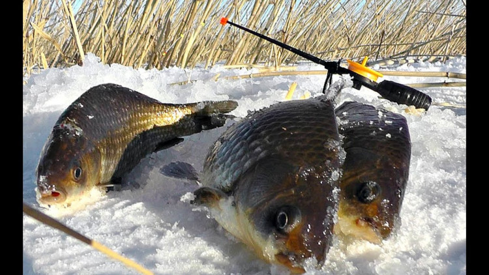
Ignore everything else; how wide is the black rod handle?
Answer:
around 1.3 inches
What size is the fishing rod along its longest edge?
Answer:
around 14.8 inches
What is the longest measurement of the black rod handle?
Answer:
around 3.7 inches
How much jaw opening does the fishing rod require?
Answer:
around 2.1 inches
